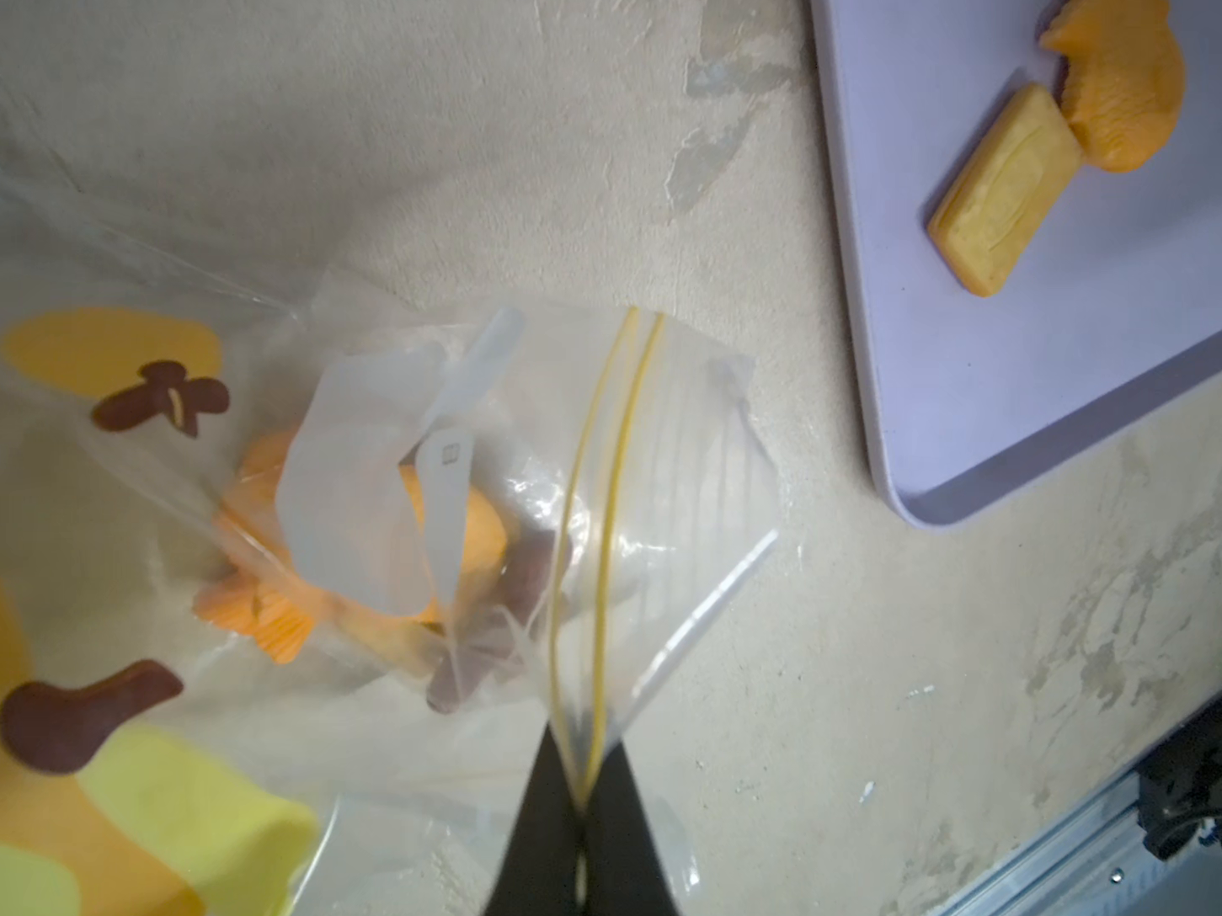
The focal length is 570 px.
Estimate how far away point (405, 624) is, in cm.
12.9
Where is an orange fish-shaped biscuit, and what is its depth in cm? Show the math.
Location: (1118, 62)
Opposite edges: (1067, 75), (1176, 41)
Size in the image = sqrt((1176 - 1067)^2 + (75 - 41)^2) = 114 px
Actual size: about 3.7 cm
Depth = focal length * actual size / size in the image = 570 * 3.7 / 114 = 18.5 cm
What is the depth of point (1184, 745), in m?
0.335
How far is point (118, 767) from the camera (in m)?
0.130
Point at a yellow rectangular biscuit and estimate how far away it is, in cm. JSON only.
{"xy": [1000, 193], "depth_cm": 18.6}
